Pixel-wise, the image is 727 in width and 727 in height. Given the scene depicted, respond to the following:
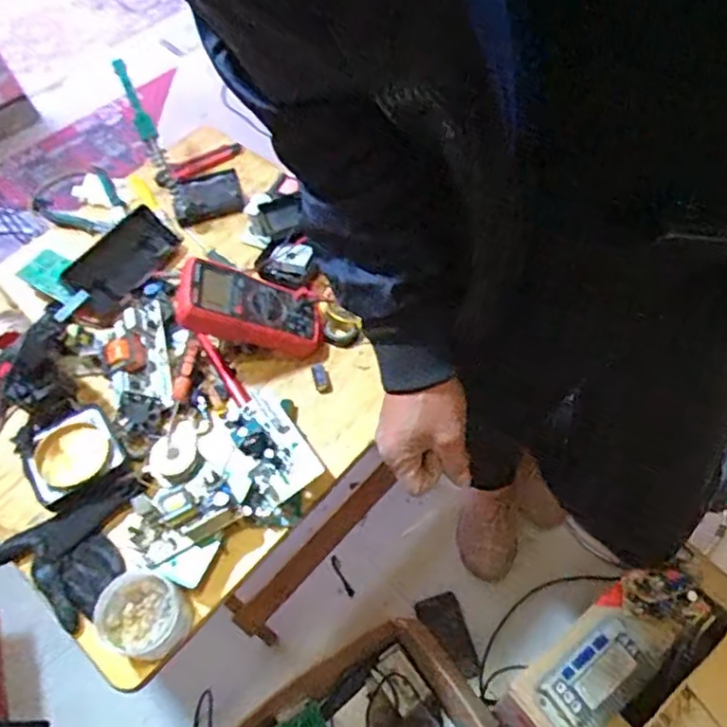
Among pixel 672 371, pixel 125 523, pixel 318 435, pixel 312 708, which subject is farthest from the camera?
pixel 312 708

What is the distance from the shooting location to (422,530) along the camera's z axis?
1.247m

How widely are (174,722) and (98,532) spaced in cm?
50.5

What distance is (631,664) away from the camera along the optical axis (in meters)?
0.821

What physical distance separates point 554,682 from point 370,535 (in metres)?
0.500

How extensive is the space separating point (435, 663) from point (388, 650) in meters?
0.087

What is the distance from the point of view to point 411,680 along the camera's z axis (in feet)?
3.485

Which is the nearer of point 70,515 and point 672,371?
point 672,371

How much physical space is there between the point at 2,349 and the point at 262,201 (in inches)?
16.16

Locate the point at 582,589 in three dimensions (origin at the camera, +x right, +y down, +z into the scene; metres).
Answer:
(0.398, 0.410, 1.124)

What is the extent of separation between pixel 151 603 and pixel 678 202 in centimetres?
65.9

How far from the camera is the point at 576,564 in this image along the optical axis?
1.169 meters

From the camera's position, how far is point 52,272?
0.923 m

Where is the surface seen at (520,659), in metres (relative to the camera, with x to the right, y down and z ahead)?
(0.279, 0.524, 1.095)

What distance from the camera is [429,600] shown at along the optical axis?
1180mm

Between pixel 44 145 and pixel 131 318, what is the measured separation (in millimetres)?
1565

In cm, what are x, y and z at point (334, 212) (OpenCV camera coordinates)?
(-2.1, -11.1, 47.1)

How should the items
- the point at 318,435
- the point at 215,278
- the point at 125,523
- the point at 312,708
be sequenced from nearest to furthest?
the point at 125,523 → the point at 318,435 → the point at 215,278 → the point at 312,708

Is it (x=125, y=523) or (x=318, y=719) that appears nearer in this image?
(x=125, y=523)

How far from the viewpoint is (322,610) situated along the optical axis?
1190 millimetres

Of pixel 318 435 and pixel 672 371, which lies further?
pixel 318 435

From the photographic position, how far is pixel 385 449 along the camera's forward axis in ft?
1.743

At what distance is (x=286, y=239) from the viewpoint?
903 millimetres
